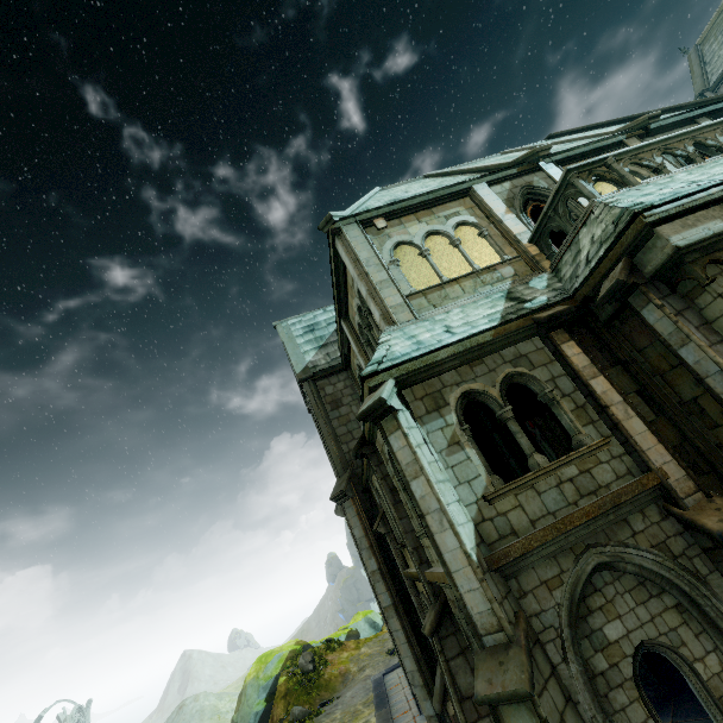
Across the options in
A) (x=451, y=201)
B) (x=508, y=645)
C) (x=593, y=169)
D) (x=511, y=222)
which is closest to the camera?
(x=508, y=645)

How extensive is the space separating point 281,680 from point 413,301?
2985 cm

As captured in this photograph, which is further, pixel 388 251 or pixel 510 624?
pixel 388 251

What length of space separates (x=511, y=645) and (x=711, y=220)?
24.2 feet

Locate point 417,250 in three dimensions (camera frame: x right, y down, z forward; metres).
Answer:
(1.62, -3.20, 10.88)

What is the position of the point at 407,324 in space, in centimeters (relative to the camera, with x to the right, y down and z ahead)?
(111, -92, 923)

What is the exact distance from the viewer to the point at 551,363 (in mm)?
7813

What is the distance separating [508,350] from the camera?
7949mm

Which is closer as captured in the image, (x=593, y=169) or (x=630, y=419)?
(x=630, y=419)

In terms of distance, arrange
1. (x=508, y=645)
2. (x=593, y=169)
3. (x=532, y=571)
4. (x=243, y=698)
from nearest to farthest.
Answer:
(x=508, y=645) → (x=532, y=571) → (x=593, y=169) → (x=243, y=698)

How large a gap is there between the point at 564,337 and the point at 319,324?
15.5 m

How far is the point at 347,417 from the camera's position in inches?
698

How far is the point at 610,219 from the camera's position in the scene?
7.20 metres

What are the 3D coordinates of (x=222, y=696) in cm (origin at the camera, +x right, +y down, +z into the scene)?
(-2214, 5342, 6154)

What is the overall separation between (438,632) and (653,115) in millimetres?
16720

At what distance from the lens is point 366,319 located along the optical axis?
1290 cm

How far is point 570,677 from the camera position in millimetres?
5446

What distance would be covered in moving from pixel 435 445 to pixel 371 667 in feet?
86.8

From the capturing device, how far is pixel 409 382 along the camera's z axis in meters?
7.42

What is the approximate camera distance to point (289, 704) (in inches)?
973

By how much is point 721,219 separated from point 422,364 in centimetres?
550

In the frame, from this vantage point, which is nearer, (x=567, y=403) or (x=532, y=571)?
(x=532, y=571)

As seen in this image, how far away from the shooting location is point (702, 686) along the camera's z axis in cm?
568
